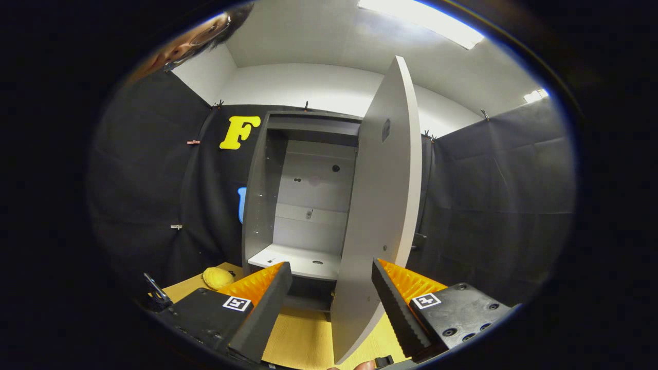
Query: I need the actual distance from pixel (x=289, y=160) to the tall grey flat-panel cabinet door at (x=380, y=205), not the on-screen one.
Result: About 819 mm.
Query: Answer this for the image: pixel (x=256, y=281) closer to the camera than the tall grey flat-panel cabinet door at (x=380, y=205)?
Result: Yes.
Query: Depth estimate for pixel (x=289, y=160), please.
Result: About 977 mm.
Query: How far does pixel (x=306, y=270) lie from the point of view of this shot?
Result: About 605 mm.
